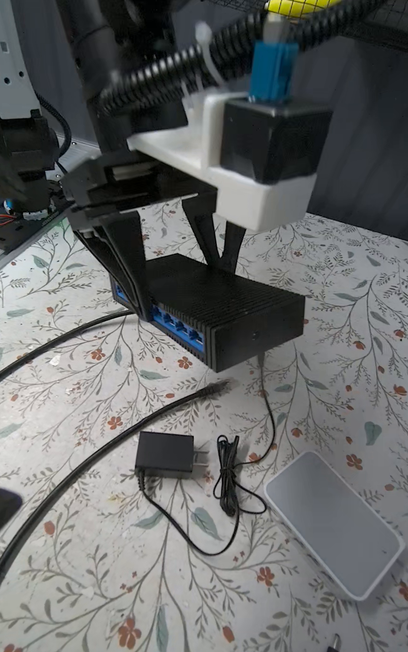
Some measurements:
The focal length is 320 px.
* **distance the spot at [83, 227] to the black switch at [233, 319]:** 10.2 centimeters
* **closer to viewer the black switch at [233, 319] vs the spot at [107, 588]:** the black switch at [233, 319]
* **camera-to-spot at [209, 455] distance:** 31.3 centimeters
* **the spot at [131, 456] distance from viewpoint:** 29.9 centimeters
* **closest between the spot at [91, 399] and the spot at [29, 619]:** the spot at [29, 619]
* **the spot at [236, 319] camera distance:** 18.1 centimeters
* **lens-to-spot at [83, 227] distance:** 19.5 centimeters
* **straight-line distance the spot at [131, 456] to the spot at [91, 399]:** 7.4 centimeters
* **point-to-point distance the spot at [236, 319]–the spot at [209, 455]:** 18.8 centimeters
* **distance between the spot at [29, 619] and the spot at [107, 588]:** 5.2 centimeters
